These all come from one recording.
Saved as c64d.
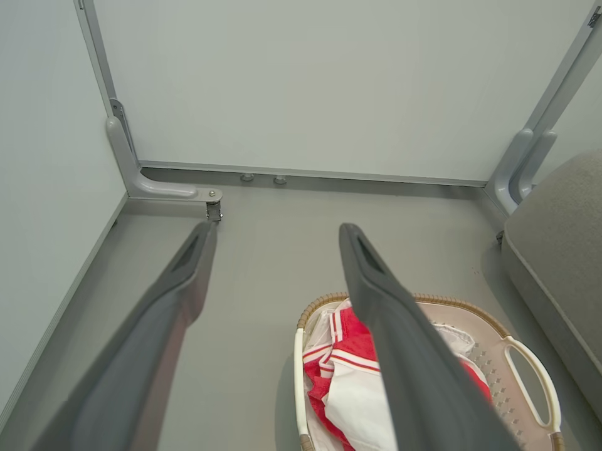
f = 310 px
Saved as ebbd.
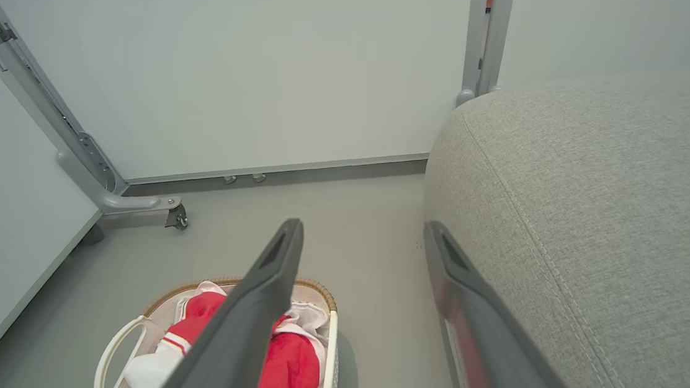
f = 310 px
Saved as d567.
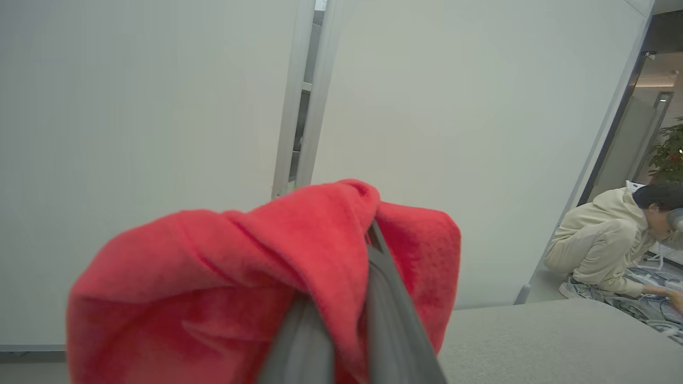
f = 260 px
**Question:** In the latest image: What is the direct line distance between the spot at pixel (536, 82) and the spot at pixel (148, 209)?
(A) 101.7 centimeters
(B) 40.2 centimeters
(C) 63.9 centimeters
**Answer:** A

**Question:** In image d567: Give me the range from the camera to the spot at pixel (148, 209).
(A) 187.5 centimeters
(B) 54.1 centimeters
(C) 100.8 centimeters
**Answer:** B

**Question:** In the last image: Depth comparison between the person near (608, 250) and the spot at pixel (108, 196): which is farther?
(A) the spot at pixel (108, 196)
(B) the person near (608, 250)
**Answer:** B

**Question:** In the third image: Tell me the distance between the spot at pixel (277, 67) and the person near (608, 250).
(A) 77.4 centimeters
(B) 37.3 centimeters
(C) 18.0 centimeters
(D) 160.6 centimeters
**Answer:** D

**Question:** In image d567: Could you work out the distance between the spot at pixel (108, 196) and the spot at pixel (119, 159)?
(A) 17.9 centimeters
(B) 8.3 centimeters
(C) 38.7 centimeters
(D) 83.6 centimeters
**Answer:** B

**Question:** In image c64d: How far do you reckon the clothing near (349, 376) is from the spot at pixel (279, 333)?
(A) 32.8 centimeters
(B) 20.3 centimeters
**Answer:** B

